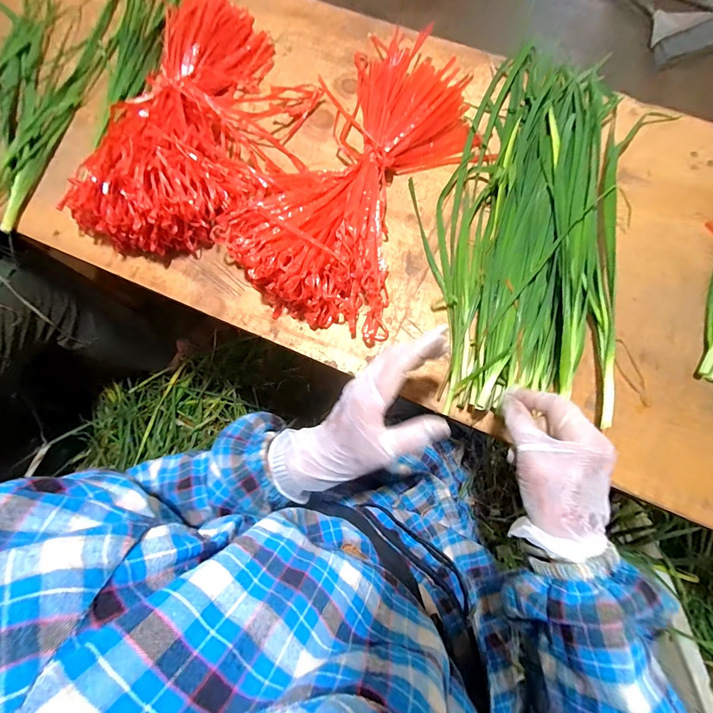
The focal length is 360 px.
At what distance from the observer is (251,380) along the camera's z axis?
0.945 metres

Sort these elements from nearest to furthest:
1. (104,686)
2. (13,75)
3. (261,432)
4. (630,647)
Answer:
1. (104,686)
2. (630,647)
3. (261,432)
4. (13,75)

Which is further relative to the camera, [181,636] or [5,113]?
[5,113]

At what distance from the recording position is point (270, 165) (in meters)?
0.430

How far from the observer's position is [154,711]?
0.122 metres

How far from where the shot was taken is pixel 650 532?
1.867ft

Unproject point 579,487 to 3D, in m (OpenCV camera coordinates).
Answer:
(0.152, 0.089, 0.242)

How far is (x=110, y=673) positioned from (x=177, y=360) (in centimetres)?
86.8

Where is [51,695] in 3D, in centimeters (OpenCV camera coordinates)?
(-9.5, 10.6, 11.2)

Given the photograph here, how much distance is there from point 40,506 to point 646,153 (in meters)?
0.647

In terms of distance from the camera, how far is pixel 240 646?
0.152 meters

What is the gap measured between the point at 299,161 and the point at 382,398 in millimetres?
330

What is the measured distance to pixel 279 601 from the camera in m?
0.177

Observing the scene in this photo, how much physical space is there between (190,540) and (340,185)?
1.169ft

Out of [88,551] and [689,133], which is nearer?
[88,551]

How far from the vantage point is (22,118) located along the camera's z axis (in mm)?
461

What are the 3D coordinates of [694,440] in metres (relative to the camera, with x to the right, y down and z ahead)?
(0.343, 0.085, 0.362)

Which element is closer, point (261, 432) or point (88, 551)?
point (88, 551)

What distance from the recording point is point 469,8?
119.2cm

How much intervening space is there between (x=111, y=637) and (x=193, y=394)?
2.717ft

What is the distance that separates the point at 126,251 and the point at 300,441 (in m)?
0.311

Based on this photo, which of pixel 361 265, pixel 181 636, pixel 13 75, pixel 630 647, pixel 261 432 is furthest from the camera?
pixel 13 75

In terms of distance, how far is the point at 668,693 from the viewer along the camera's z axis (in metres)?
0.221
